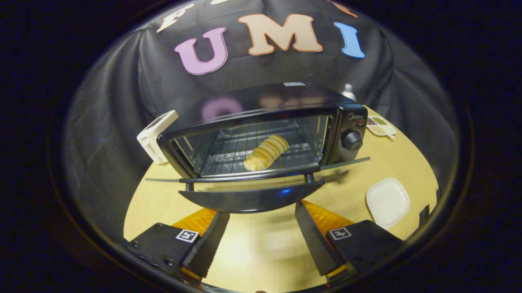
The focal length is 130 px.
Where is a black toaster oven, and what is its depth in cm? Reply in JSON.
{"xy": [346, 118], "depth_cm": 14.7}
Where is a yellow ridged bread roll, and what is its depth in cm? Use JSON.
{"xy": [266, 152], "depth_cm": 22.5}
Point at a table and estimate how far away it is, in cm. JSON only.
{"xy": [367, 162], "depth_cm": 28.9}
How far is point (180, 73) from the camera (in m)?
0.483
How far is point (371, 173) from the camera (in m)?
0.259
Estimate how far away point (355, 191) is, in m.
0.235
